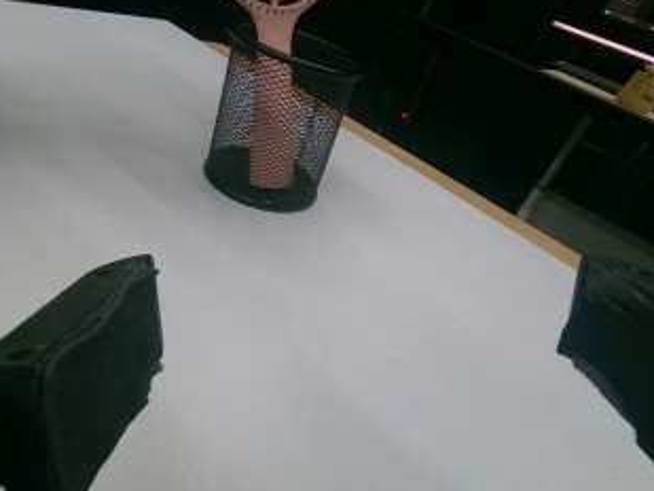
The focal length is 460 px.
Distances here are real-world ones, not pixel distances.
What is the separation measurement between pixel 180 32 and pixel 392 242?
454 mm

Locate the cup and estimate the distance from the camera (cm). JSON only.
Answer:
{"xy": [242, 185], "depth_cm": 29.9}

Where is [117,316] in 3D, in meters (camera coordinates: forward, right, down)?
(0.069, -0.032, 0.011)

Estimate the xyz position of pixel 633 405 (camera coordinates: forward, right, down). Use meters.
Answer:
(0.074, 0.050, 0.026)

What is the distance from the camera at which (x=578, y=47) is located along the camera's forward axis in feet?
4.595

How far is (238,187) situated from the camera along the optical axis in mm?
300

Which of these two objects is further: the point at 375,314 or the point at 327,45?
the point at 327,45

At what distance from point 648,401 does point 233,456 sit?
0.134 m

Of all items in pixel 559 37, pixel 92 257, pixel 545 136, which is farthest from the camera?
pixel 545 136

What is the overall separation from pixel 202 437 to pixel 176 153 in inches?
8.74

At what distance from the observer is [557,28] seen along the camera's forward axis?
1.409m

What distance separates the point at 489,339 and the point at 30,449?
0.254 metres

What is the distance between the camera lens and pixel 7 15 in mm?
435

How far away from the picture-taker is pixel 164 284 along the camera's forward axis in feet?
0.724

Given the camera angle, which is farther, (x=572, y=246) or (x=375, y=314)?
(x=572, y=246)

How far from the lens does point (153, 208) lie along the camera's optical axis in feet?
0.875

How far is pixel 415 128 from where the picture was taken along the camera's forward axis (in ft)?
6.177

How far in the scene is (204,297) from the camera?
222mm
